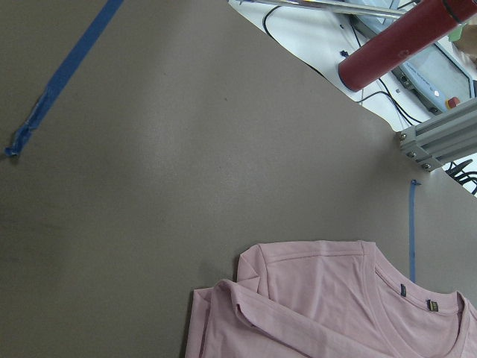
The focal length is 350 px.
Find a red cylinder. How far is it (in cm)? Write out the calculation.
Pixel: (395, 41)
Opposite edges: (395, 21), (417, 52)
Apparent span = √((417 - 395)² + (52 - 21)²) = 38 px
Real span ≈ 6.0 cm
Distance = focal length × real span / apparent span = 350 × 6.0 / 38 = 55.3 cm
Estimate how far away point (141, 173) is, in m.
0.257
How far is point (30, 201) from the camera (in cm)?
21.2
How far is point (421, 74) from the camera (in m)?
0.763
